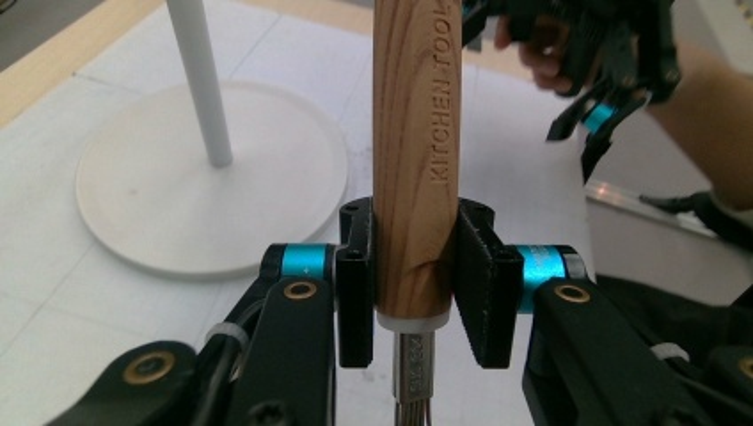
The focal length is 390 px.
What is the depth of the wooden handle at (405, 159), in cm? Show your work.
Actual size ~ 1.7 cm
Opposite edges: (375, 159), (457, 159)
Size in the image = 457 - 375 = 82 px
Depth = focal length * actual size / size in the image = 390 * 1.7 / 82 = 8.1 cm
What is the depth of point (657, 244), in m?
1.229
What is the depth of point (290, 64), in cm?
42.0
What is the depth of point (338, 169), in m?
0.329
